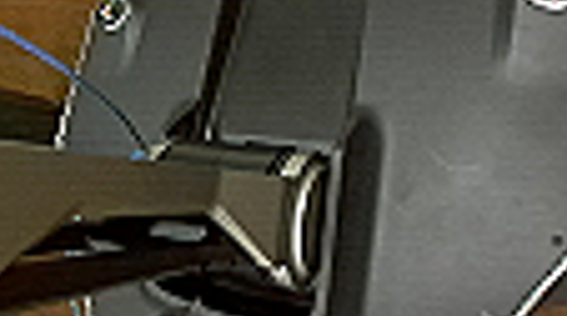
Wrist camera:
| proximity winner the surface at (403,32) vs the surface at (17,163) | surface at (17,163) |
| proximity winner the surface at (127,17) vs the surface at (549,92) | surface at (549,92) |
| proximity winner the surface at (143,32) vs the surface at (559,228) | surface at (559,228) |
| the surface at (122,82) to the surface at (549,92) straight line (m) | 0.49 |
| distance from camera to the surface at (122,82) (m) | 0.60 |
